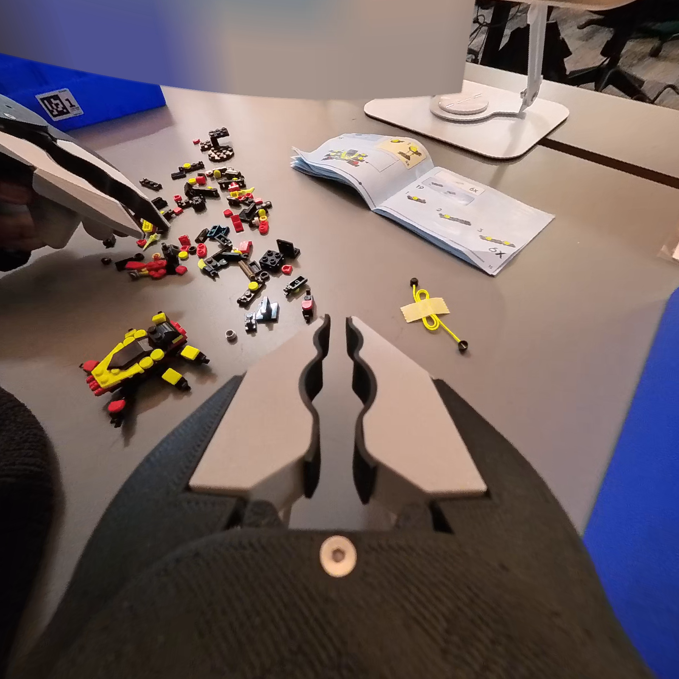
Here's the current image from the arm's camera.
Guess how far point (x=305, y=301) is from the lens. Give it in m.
Approx. 0.234 metres
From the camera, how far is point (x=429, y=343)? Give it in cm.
Approx. 21.7 centimetres
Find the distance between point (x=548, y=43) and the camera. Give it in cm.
Approx. 148.8 centimetres
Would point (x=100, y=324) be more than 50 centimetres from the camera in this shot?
No
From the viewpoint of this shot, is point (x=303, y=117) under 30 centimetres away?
No
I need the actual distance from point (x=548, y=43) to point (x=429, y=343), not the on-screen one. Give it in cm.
Approx. 212.4 centimetres
